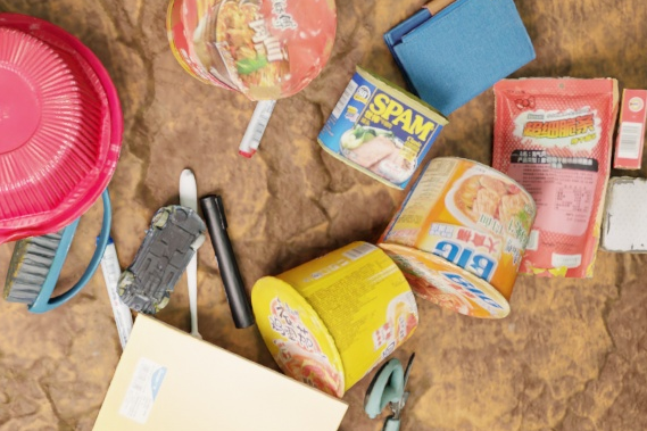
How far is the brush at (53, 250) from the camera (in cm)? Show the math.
Edge pixels: (4, 294), (110, 232)
Actual size across the view ≈ 10.6 cm
Apparent size = sqrt((110 - 4)^2 + (294 - 232)^2) = 123 px
Focal length ≈ 1040 px
Distance = focal length * actual size / apparent size = 1040 * 10.6 / 123 = 89.6 cm
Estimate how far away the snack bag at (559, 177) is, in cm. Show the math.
Edge pixels: (557, 78), (552, 275)
Actual size across the view ≈ 20.6 cm
Apparent size = sqrt((557 - 552)^2 + (275 - 78)^2) = 197 px
Distance = focal length * actual size / apparent size = 1040 * 20.6 / 197 = 108.8 cm
